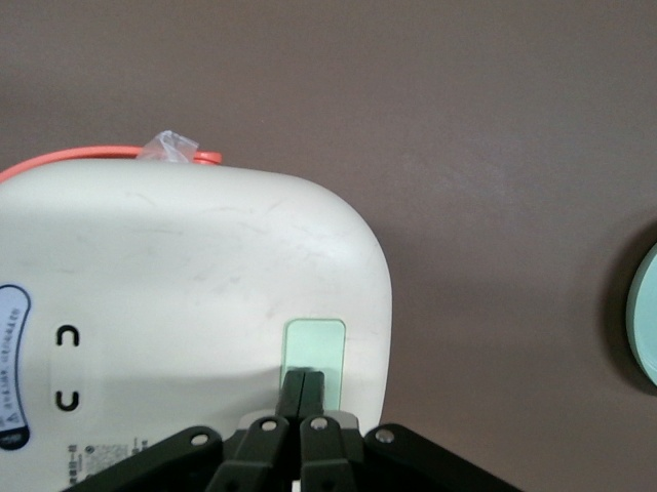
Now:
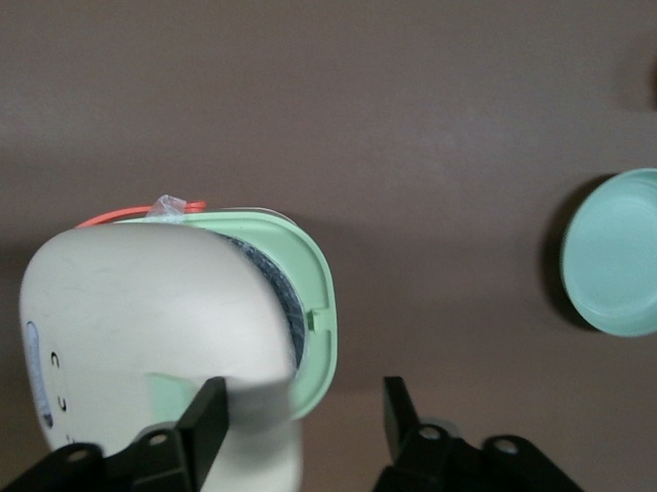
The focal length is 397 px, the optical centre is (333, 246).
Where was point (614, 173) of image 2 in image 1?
out of view
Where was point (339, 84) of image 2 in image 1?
[396, 58]
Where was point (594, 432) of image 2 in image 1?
out of view
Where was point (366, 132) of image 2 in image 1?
[421, 121]
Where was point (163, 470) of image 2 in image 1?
on the gripper
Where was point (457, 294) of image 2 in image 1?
[501, 332]
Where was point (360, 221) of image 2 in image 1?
[399, 228]
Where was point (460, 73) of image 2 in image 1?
[538, 68]
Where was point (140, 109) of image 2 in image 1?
[148, 48]
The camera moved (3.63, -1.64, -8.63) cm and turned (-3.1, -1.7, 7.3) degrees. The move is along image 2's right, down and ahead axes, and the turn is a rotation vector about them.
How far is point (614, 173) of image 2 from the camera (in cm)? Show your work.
In image 1: out of view, so can't triangulate
Depth by eye ≈ 47.0 cm
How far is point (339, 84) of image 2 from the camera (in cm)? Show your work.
In image 1: (396, 58)
Lens distortion: small
Without the rotation = (396, 58) rotated by (3.1, 1.7, -7.3) degrees = (383, 23)
Parallax in y = 23 − 84 = -61 px
Pixels from centre = 23 − 246 = -223 px
Depth = (focal length × move down − pixels from centre × move ahead) ÷ parallax = (397 × (-1.64) − (-223) × (-8.63)) ÷ (-61) = (-651.08 − 1924.49) ÷ (-61) = -2575.57 ÷ (-61) = 42.2 cm
